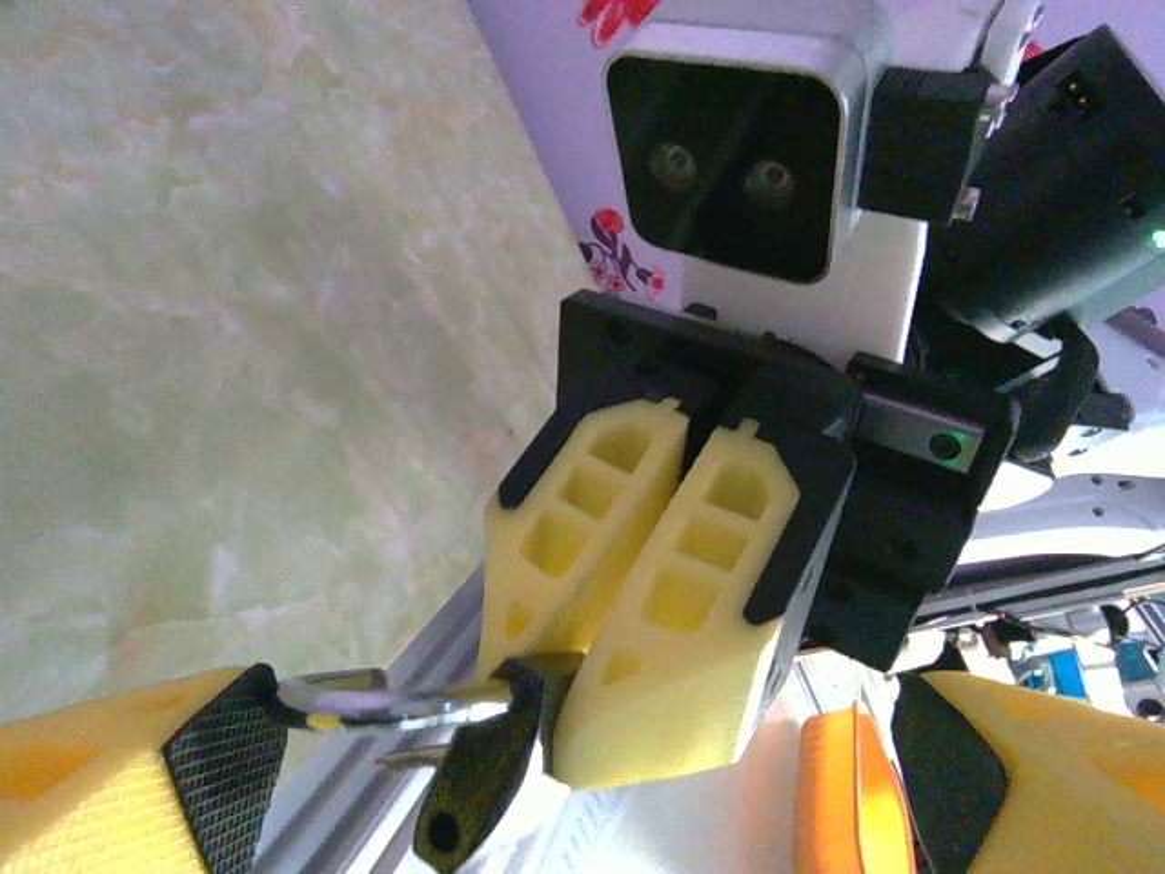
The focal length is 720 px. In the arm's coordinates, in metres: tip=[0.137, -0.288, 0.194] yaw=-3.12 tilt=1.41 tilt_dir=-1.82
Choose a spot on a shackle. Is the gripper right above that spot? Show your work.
Shackle: at (392, 701)
Where the gripper would land: (516, 680)
Error right in the picture ~ -0.021 m
Error up in the picture ~ -0.011 m
Picture right, in the arm's axes = (cos(yaw), sin(yaw)) = (cos(-3.12), sin(-3.12)) = (-1.000, -0.022)
Picture up, in the arm's axes = (-sin(yaw), cos(yaw)) = (0.022, -1.000)
Move = error right * picture right + error up * picture up = -0.021 * (-1.000, -0.022) + (-0.011) * (0.022, -1.000) = (0.021, 0.011) m
New position = tip + move = (0.137, -0.288) + (0.021, 0.011) = (0.158, -0.277) m
Distance to move = sqrt(0.021**2 + 0.011**2) = 0.024 m
Lined up (within 0.02 m)? 0.024 >= 0.02, so no
